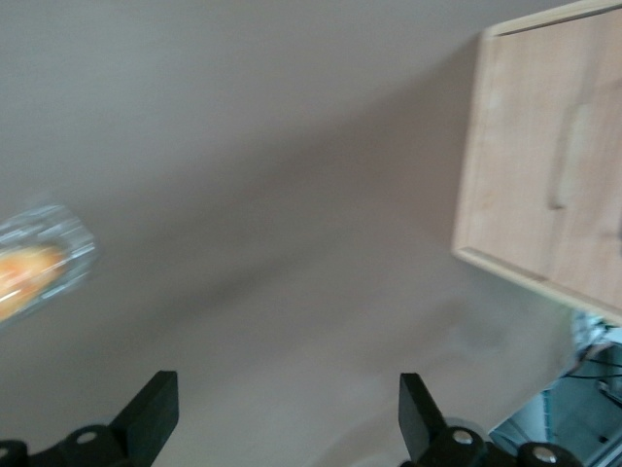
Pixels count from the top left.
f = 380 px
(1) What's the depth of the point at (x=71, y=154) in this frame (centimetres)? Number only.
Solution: 37.1
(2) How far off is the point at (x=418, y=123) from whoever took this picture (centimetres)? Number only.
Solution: 52.9
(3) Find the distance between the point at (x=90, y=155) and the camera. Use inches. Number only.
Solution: 14.9
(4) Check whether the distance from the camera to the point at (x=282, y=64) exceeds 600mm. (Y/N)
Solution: N
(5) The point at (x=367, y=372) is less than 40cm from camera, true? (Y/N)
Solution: N
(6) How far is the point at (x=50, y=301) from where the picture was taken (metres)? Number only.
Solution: 0.390
